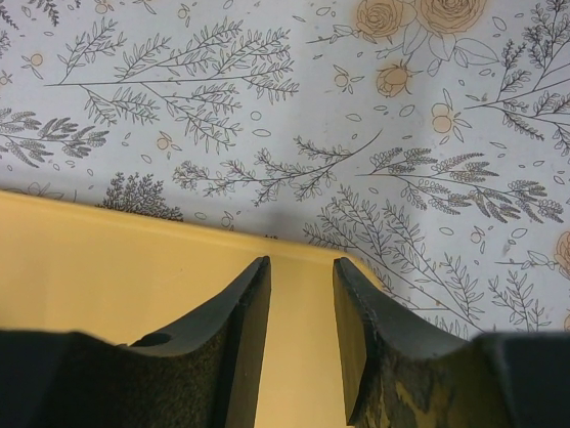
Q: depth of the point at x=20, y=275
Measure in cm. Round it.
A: Around 27 cm
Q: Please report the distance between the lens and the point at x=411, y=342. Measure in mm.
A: Around 72 mm
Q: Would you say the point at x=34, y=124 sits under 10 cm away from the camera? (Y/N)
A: N
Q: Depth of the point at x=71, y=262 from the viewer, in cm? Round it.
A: Around 26 cm
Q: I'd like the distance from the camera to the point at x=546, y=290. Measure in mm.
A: Around 213 mm
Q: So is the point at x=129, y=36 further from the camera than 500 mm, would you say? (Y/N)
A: N
